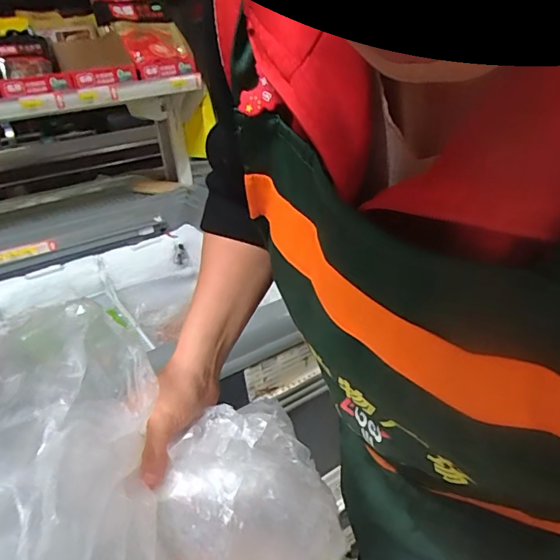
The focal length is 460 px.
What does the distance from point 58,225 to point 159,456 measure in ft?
3.73

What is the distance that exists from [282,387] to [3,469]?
2.039ft

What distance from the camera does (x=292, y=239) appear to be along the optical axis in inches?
11.92

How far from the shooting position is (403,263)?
0.662ft

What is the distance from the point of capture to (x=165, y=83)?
1.17 metres

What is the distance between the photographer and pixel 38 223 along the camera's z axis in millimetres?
1327

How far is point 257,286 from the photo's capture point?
47.1 cm

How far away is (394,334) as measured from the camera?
220mm

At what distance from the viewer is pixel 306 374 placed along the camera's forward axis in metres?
0.89

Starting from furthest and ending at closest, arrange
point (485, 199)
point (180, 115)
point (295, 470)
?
1. point (180, 115)
2. point (295, 470)
3. point (485, 199)

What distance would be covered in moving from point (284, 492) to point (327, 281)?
0.702 feet

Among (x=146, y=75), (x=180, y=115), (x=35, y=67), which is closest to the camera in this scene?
(x=35, y=67)

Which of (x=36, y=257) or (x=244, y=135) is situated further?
(x=36, y=257)

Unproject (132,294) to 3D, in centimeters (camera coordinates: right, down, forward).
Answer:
(-43.9, 4.2, 136.5)

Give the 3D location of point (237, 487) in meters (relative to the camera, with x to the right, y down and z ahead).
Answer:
(-0.035, 0.169, 0.374)

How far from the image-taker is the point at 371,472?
588mm

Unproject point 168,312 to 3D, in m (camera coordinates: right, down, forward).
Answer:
(-0.338, 0.099, 1.387)

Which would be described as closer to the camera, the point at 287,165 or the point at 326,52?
the point at 326,52

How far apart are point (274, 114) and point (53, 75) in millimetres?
1002

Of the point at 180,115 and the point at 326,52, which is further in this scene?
the point at 180,115

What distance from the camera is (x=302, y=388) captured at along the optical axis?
2.928 ft

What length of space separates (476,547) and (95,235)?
1214mm

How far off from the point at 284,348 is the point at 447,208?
693 mm
